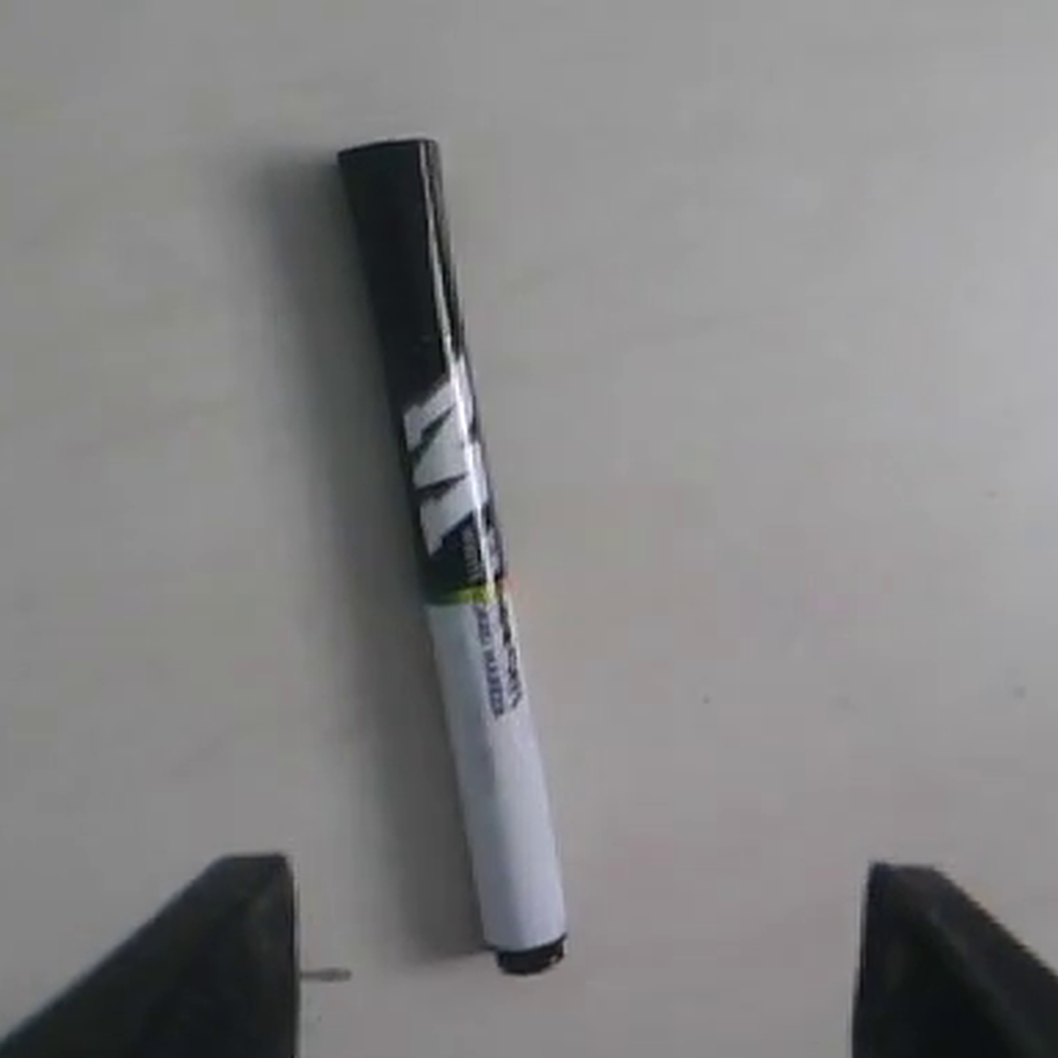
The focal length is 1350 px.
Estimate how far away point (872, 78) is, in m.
0.253
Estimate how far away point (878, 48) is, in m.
0.253
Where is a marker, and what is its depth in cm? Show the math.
Position in the image: (452, 567)
Edges: (385, 141), (538, 971)
Size in the image = √((538 − 385)² + (971 − 141)²) = 844 px
Physical size ≈ 14.5 cm
Distance from the camera = focal length × physical size / size in the image = 1350 × 14.5 / 844 = 23.2 cm
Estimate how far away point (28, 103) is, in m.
0.206
